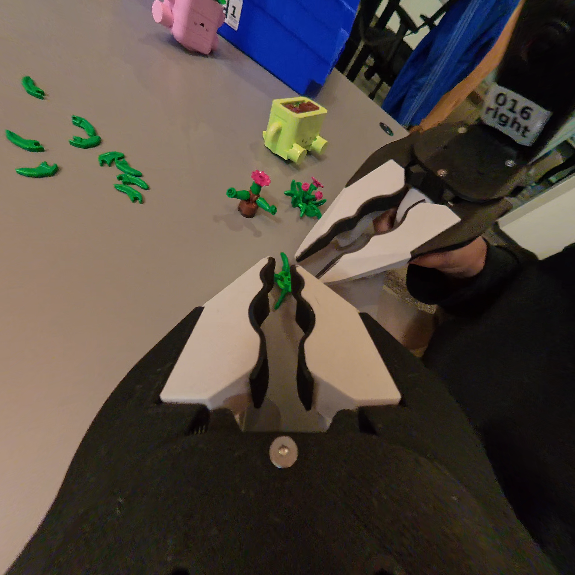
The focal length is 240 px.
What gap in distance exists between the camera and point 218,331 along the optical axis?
8.5 cm

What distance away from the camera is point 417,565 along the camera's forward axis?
3.7 cm

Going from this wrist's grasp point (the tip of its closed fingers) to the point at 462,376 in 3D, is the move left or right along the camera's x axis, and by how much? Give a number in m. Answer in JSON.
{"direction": "right", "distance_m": 0.144}

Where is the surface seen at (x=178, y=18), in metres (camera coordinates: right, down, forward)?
(-0.111, -0.274, 0.245)

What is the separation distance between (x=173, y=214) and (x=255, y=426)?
15.4cm

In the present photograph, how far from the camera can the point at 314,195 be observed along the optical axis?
245mm

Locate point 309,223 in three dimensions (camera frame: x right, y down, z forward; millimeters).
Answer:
(22, -63, 239)

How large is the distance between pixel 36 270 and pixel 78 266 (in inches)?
0.66

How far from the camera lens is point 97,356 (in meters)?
0.122

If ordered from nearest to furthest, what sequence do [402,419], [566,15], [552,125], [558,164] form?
[402,419] → [566,15] → [552,125] → [558,164]

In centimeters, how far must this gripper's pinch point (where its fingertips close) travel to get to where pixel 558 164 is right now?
534.1

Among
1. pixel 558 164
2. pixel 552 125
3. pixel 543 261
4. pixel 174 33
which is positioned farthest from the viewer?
pixel 558 164

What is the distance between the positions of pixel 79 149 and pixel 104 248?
0.267 feet

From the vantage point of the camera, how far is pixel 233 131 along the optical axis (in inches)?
9.87

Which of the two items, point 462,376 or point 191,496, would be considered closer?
point 191,496

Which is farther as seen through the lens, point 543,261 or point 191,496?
point 543,261

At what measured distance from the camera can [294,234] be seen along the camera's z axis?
8.83 inches

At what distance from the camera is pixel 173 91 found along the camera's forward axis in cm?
23.6

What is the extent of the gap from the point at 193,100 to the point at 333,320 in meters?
0.276

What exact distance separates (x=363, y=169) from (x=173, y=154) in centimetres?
15.5

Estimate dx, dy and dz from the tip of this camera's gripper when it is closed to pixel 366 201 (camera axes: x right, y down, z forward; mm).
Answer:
(55, -46, 16)

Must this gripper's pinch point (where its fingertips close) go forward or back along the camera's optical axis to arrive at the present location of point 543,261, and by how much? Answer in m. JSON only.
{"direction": "forward", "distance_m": 0.078}

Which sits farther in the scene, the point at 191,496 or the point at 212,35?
the point at 212,35

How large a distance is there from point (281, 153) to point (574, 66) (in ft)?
0.671

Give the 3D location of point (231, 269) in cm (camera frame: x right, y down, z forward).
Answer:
(-4.2, -1.3, 17.8)

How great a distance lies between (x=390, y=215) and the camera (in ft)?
0.717

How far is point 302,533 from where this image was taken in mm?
40
